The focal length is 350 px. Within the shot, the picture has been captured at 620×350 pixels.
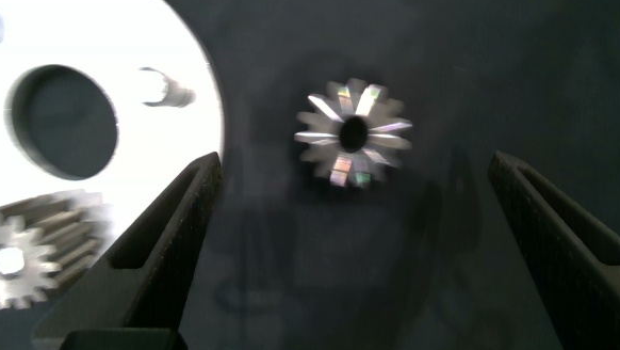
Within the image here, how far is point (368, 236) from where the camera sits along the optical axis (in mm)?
167

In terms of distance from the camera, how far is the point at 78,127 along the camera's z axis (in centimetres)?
16.2

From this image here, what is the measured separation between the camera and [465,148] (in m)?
0.16

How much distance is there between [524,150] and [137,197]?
0.18 m

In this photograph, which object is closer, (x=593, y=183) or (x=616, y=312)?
(x=616, y=312)

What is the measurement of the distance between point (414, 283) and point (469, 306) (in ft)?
0.10

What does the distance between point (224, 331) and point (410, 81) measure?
155mm

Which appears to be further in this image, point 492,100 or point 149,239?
point 492,100

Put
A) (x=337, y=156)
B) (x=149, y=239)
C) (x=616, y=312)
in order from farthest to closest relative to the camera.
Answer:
1. (x=337, y=156)
2. (x=149, y=239)
3. (x=616, y=312)

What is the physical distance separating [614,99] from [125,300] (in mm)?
199

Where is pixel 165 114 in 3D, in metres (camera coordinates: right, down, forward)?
(-0.063, -0.026, 0.153)

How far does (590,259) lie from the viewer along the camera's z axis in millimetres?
74

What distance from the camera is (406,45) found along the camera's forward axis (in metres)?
0.15

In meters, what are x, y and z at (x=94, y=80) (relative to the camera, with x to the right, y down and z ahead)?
(-0.096, -0.042, 0.158)

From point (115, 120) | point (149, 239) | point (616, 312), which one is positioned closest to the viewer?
point (616, 312)

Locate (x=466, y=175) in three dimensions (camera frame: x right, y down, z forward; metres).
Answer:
(0.073, 0.000, 0.159)

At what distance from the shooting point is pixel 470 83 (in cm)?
15.1

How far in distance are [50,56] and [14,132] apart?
0.04 meters

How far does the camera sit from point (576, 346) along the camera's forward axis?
0.253 ft

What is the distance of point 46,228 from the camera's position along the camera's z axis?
0.474 ft

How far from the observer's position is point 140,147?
15.6 centimetres
